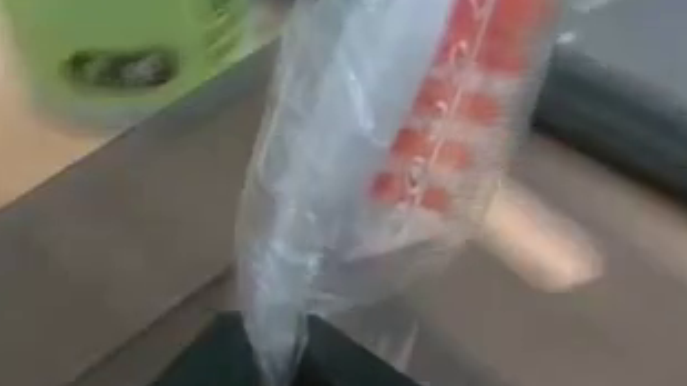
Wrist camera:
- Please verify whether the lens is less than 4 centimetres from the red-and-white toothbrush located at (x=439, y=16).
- Nope.
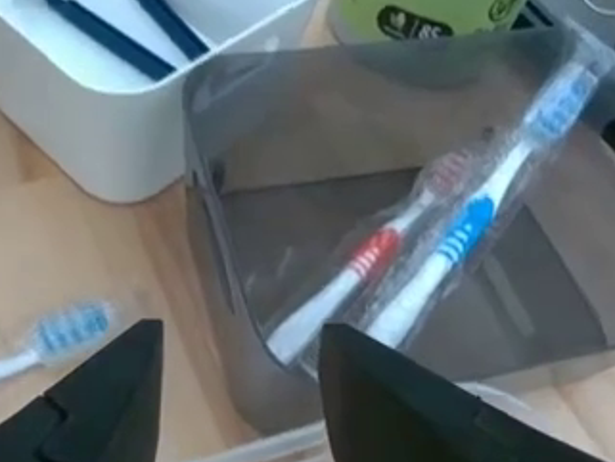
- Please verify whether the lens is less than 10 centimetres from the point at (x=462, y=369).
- Nope.
